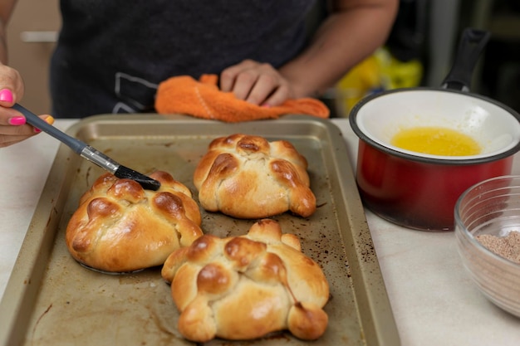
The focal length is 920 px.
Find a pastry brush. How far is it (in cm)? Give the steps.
Pixel: (89, 152)
Endpoints: (12, 107), (155, 190)
Size in pixels = sqrt((155 - 12)**2 + (190 - 107)**2) = 165 px
True size ~ 17.2 cm
Depth = focal length * true size / size in pixels = 920 * 17.2 / 165 = 95.9 cm
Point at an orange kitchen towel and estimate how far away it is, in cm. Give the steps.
Pixel: (223, 101)
Endpoints: (157, 95), (328, 114)
Size in pixels = sqrt((328 - 157)**2 + (114 - 95)**2) = 172 px
True size ~ 20.9 cm
Depth = focal length * true size / size in pixels = 920 * 20.9 / 172 = 111.8 cm
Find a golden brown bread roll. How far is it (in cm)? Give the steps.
Pixel: (247, 287)
Endpoints: (164, 277), (328, 290)
Size in pixels = sqrt((328 - 164)**2 + (290 - 277)**2) = 165 px
True size ~ 14.7 cm
Depth = focal length * true size / size in pixels = 920 * 14.7 / 165 = 82.0 cm
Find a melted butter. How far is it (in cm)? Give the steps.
Pixel: (436, 141)
Endpoints: (392, 138), (479, 146)
Size in pixels = sqrt((479 - 392)**2 + (146 - 138)**2) = 87 px
True size ~ 9.4 cm
Depth = focal length * true size / size in pixels = 920 * 9.4 / 87 = 99.4 cm
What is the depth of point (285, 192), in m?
0.951
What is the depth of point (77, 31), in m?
1.239
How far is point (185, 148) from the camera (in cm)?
107.2
